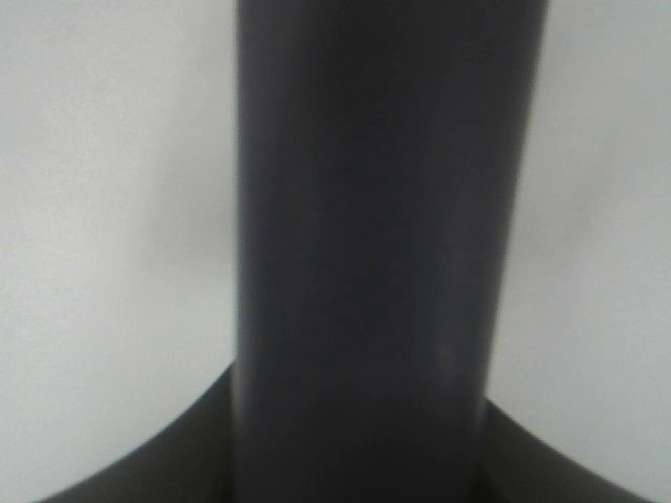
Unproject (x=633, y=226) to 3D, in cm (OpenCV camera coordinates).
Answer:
(12.3, -0.3, 21.8)

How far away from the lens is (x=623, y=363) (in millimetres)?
238

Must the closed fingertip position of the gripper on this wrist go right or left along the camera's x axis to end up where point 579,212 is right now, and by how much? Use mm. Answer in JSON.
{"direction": "right", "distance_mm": 98}

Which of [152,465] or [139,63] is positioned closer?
[152,465]

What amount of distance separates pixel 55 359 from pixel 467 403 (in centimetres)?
16.5

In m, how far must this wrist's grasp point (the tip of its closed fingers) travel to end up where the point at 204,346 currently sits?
0.10

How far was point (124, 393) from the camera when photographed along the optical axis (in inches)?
7.95

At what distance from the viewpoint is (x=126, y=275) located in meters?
0.19

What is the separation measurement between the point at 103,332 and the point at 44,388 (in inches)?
1.21

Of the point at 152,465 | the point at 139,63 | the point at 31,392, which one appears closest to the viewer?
the point at 152,465

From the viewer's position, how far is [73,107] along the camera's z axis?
0.560 ft

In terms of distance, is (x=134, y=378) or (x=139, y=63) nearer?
(x=139, y=63)

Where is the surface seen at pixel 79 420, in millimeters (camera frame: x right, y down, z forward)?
(-98, 71, 202)

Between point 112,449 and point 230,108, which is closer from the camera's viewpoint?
point 230,108

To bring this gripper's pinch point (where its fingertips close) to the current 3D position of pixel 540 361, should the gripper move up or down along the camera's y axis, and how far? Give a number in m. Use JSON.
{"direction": "down", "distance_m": 0.024}

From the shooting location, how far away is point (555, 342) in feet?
0.75

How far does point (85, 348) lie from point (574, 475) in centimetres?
17.7

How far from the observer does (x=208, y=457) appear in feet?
0.23

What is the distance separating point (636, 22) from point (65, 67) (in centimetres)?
20.1

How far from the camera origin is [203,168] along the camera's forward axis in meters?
0.18

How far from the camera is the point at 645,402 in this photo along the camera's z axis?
24.6cm

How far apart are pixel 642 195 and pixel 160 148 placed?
0.19 m

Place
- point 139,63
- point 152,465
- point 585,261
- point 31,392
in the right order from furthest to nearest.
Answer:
1. point 585,261
2. point 31,392
3. point 139,63
4. point 152,465

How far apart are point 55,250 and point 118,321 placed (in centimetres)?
3.3

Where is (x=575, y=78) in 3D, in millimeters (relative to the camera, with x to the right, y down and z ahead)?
(90, -58, 198)

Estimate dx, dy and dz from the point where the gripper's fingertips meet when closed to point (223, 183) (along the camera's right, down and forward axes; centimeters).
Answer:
(-4.0, -4.9, 6.5)

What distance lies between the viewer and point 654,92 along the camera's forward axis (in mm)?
204
